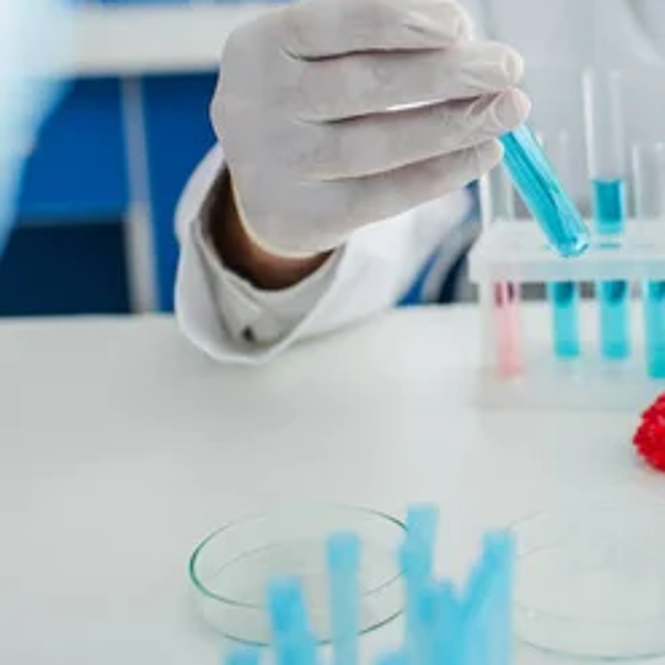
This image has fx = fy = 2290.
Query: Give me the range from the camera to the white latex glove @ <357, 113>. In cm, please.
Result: 95.6
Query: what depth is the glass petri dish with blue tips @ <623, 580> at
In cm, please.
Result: 82.2
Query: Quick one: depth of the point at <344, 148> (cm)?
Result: 96.8
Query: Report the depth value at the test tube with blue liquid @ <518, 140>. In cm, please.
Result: 92.2
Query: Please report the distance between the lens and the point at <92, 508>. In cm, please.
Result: 90.5
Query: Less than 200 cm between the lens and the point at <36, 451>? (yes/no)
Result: Yes.
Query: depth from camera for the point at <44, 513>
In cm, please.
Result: 90.3
